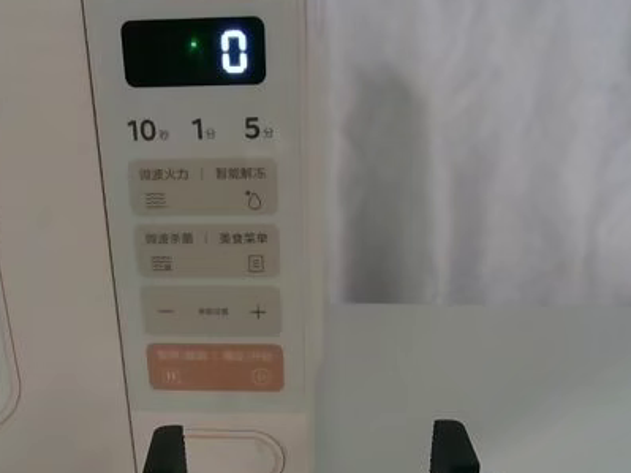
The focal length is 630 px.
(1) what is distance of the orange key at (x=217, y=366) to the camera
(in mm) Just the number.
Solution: 267
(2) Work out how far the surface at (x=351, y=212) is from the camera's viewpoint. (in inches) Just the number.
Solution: 23.1
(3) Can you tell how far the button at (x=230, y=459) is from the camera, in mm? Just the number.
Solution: 282
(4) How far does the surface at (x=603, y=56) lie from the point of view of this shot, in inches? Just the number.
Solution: 21.3
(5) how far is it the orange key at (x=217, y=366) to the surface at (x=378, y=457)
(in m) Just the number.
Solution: 0.128
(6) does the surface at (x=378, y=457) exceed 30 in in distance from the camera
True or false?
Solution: false
